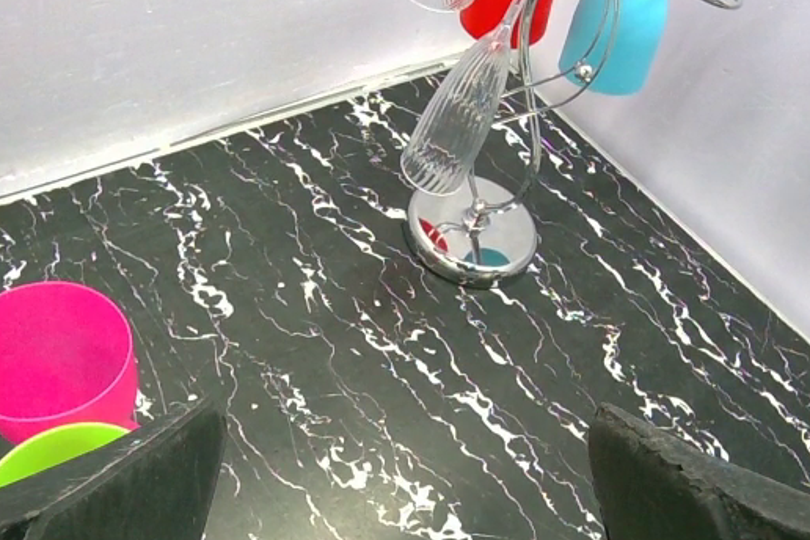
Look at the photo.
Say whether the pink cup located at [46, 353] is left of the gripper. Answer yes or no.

Yes.

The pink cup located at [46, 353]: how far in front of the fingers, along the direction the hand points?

144 mm.

